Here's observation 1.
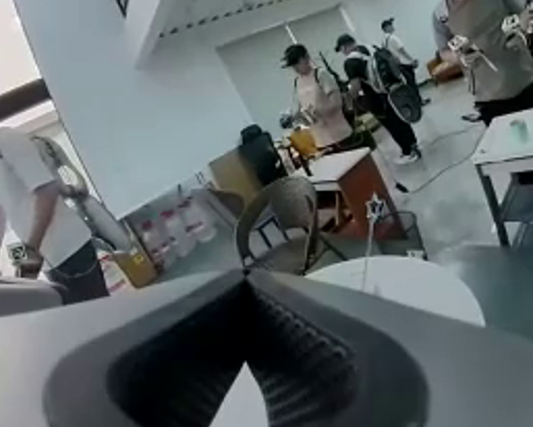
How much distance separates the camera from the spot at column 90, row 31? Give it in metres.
The camera's distance to the spot at column 90, row 31 comes out to 3.38m.
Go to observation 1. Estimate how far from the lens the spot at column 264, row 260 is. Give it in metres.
Seen from the camera, the spot at column 264, row 260 lies at a depth of 1.72m.
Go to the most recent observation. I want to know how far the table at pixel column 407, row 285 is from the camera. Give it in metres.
The table at pixel column 407, row 285 appears at a camera distance of 0.62m.
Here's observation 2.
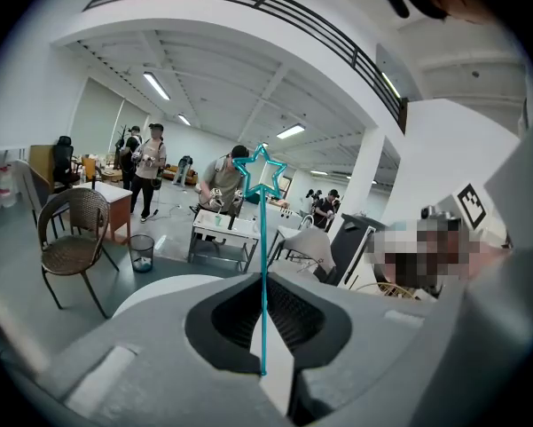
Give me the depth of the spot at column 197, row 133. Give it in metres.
The camera depth at the spot at column 197, row 133 is 4.48m.
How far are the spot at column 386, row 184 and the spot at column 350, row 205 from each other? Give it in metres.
The distance from the spot at column 386, row 184 to the spot at column 350, row 205 is 3.89m.
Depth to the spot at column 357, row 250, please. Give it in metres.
The spot at column 357, row 250 sits 1.05m from the camera.
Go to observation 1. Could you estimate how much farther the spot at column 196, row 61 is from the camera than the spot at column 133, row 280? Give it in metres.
From the viewpoint, the spot at column 196, row 61 is farther than the spot at column 133, row 280 by approximately 0.87m.
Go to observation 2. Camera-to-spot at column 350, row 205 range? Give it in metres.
The camera sees the spot at column 350, row 205 at a depth of 1.69m.
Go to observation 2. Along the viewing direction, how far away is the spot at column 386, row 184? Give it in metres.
The spot at column 386, row 184 sits 3.79m from the camera.
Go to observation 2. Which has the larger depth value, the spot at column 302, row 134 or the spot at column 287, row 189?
When the spot at column 302, row 134 and the spot at column 287, row 189 are compared by camera distance, the farther is the spot at column 287, row 189.
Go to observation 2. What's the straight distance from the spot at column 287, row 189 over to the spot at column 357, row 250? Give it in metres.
The estimated distance from the spot at column 357, row 250 to the spot at column 287, row 189 is 4.24m.
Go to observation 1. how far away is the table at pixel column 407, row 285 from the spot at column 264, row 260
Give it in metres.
The estimated distance from the table at pixel column 407, row 285 to the spot at column 264, row 260 is 1.15m.
